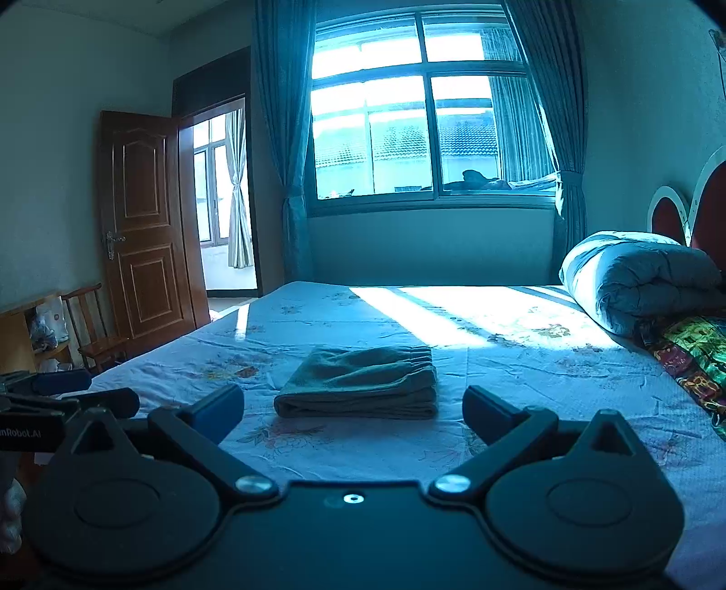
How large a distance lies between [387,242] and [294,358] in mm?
1286

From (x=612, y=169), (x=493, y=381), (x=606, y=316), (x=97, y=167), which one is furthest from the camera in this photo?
(x=97, y=167)

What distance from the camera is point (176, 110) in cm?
216.4

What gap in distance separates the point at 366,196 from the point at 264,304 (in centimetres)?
102.7

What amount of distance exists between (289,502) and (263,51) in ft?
8.254

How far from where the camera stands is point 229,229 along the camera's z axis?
12.567 feet

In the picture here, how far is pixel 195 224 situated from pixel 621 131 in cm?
316.4

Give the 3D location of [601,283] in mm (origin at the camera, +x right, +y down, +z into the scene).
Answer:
(689, -73, 765)

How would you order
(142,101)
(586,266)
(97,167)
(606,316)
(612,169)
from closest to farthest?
(606,316)
(586,266)
(612,169)
(97,167)
(142,101)

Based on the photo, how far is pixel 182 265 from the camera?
2452 millimetres

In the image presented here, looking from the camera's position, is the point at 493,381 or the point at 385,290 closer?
the point at 493,381

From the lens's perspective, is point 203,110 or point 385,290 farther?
point 203,110

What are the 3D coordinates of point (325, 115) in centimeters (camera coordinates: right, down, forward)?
(-21.4, -134.0, 206.4)

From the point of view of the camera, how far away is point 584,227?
5.103ft

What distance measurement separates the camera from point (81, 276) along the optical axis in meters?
1.664

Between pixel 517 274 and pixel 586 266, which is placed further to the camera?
pixel 517 274

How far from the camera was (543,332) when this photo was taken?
0.853 metres

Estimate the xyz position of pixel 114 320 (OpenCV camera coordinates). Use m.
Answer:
(-1.676, 0.072, 1.918)

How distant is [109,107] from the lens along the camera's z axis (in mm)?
1616

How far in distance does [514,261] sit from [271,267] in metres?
1.542

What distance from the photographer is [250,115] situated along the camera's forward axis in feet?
6.437

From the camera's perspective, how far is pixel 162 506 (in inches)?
1.78

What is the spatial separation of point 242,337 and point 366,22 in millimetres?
2178
